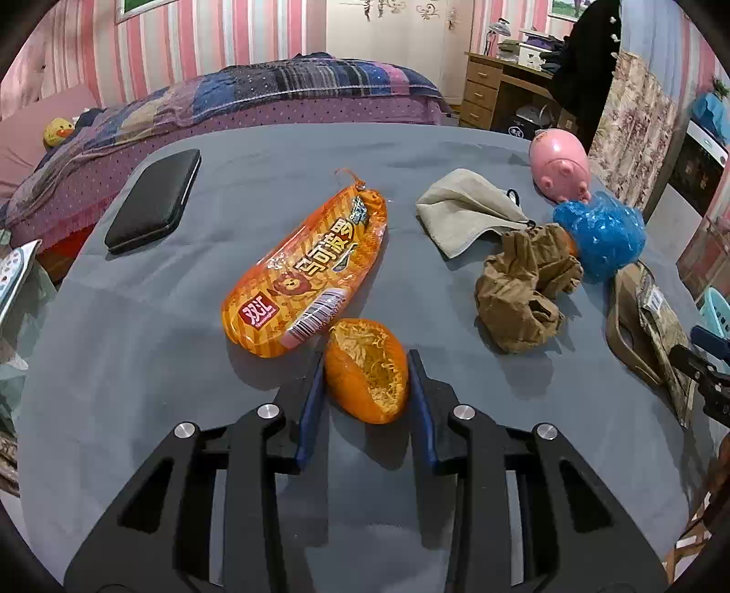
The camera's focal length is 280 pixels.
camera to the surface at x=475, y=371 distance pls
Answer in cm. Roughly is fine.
Roughly 13 centimeters.
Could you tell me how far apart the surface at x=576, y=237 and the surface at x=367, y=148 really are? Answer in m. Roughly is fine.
I get 0.22 meters.
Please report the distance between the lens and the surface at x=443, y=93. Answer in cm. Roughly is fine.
Approximately 234 centimeters.
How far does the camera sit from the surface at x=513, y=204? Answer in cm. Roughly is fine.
The surface at x=513, y=204 sits about 19 centimeters away.
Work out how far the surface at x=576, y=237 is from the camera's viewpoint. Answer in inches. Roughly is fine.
The surface at x=576, y=237 sits about 7 inches away.
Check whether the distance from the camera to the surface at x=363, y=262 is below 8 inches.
Yep.
